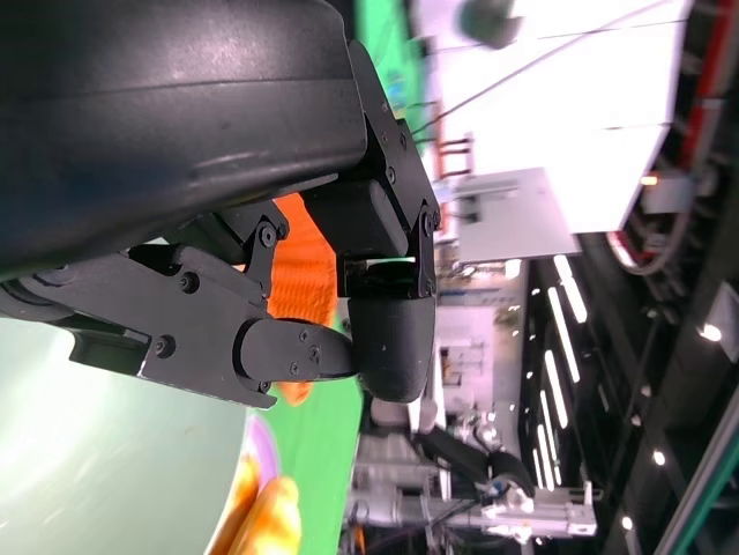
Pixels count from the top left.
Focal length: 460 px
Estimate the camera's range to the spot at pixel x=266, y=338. 0.11 m
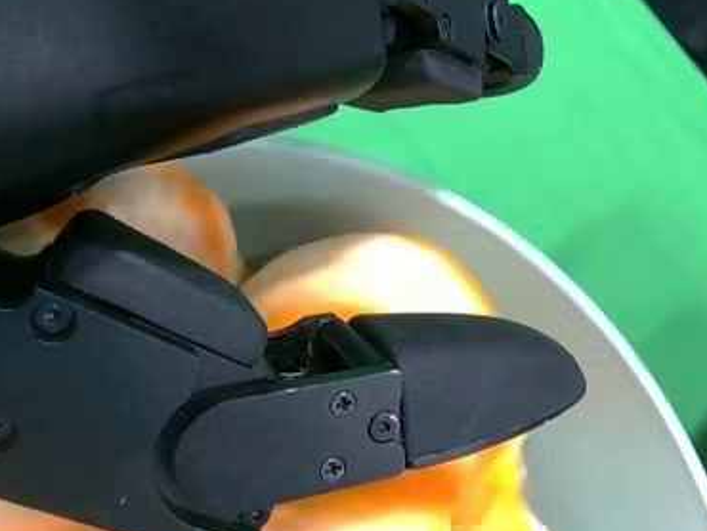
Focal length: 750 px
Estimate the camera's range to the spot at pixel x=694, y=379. 0.33 m
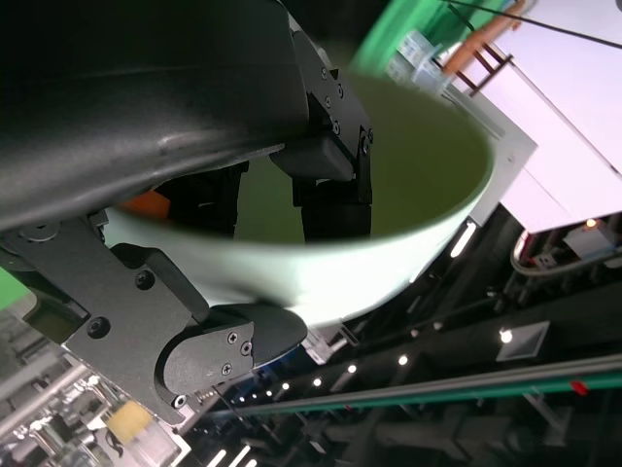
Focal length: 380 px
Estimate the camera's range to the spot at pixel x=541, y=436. 3.13 m
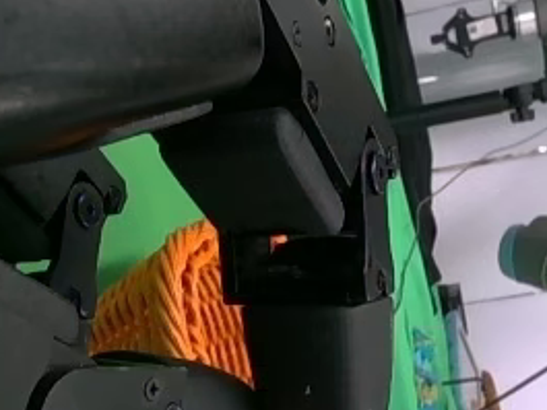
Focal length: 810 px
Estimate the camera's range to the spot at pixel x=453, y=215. 1.96 m
